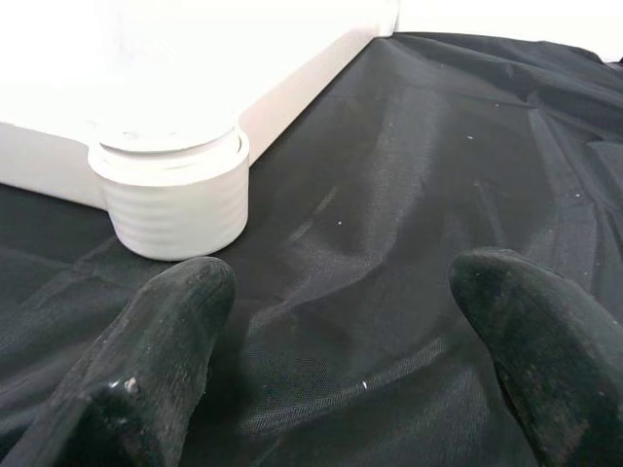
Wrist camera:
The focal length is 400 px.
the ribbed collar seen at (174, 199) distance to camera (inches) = 4.6
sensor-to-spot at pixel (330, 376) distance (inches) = 4.1
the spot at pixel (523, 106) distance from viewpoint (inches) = 11.5
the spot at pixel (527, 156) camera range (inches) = 9.0
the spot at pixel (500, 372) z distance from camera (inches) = 3.3
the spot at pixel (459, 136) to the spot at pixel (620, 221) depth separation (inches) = 2.5
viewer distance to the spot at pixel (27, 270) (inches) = 5.2
